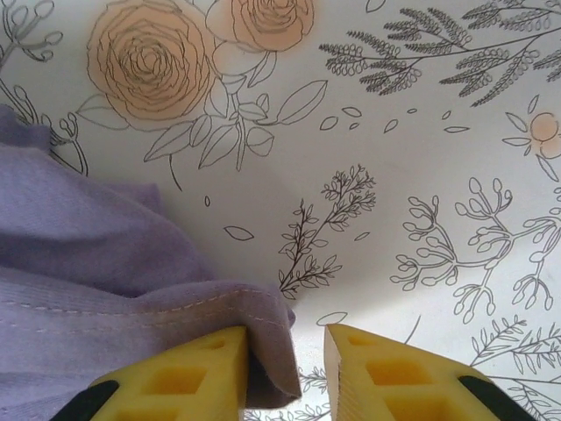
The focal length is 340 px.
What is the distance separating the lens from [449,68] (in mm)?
115

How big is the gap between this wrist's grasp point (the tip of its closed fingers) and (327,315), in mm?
32

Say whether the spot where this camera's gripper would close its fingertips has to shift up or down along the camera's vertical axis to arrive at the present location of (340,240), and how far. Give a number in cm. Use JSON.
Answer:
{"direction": "up", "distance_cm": 2.5}

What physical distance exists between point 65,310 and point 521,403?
165mm

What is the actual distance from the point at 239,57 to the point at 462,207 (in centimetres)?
9.2

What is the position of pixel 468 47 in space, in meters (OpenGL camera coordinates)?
(0.063, 0.055, -0.115)

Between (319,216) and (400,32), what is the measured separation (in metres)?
0.066

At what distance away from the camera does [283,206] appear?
0.379ft

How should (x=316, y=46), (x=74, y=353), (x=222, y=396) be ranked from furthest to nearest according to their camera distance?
(x=316, y=46)
(x=74, y=353)
(x=222, y=396)

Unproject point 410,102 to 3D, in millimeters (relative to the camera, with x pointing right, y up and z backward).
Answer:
(43, 37, -116)

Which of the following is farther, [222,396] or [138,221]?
[138,221]

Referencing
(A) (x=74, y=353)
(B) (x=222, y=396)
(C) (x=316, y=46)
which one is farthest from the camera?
(C) (x=316, y=46)

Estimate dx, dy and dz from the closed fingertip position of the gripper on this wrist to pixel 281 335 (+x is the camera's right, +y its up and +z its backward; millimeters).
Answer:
(-2, 3, 4)

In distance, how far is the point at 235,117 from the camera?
4.36 inches

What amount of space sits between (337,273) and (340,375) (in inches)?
1.92

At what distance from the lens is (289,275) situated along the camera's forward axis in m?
0.119

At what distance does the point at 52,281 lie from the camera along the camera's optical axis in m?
0.087

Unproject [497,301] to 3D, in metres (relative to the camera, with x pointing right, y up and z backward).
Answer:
(0.081, -0.034, -0.128)

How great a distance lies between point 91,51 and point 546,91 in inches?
6.03

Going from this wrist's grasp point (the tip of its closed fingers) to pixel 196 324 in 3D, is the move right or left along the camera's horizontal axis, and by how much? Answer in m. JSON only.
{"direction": "left", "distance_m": 0.024}

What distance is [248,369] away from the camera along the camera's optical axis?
9.4 cm

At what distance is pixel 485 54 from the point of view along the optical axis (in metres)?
0.116

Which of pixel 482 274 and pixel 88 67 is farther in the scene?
pixel 482 274

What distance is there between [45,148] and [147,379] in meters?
0.081

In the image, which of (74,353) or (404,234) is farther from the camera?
(404,234)

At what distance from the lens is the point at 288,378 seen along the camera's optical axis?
0.313ft

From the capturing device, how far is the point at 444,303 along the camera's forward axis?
126 mm
